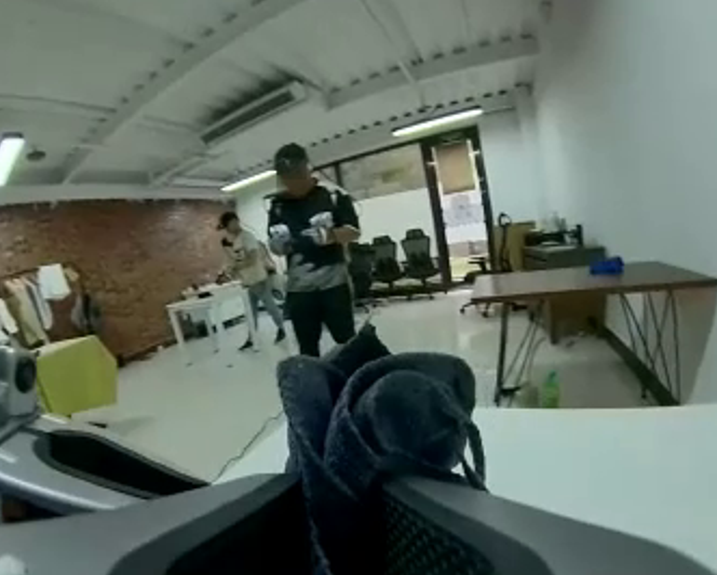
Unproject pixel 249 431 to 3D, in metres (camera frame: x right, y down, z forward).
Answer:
(-0.700, 0.920, 1.918)

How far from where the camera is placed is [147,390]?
2.823m

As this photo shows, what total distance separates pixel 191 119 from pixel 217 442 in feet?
11.777

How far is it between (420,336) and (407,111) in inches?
129.56

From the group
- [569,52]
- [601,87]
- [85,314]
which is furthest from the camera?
[85,314]

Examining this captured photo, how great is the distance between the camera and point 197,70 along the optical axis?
228.3cm

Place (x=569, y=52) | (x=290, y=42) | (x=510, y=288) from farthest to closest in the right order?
1. (x=290, y=42)
2. (x=569, y=52)
3. (x=510, y=288)

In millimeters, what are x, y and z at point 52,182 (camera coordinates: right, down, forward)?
(-3971, -1474, 3257)

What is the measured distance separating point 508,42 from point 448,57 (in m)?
0.647

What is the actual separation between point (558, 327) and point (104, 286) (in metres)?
5.294

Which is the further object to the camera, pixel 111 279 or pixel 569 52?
pixel 111 279

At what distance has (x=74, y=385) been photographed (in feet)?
5.915

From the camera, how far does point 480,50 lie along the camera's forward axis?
9.778 feet

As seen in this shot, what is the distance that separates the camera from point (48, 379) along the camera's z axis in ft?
5.255

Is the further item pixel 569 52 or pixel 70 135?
pixel 70 135

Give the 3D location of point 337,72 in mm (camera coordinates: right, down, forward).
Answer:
(-200, -2329, 3247)

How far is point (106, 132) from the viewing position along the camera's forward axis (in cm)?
280.3

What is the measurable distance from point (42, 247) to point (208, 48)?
3.218 metres

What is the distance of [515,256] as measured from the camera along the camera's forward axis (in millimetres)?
3578

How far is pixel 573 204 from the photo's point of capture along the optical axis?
286.0 cm

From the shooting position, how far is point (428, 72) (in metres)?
3.233

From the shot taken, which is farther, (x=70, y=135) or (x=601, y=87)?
(x=70, y=135)

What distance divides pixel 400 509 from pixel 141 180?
18.480 feet
